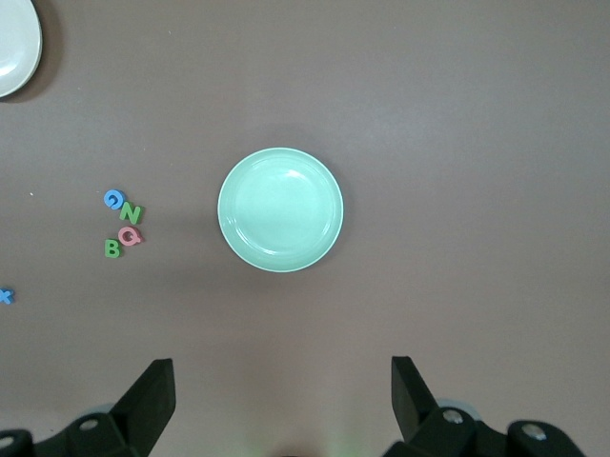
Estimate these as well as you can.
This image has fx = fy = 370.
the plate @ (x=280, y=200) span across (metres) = 0.20
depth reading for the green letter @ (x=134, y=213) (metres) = 0.61
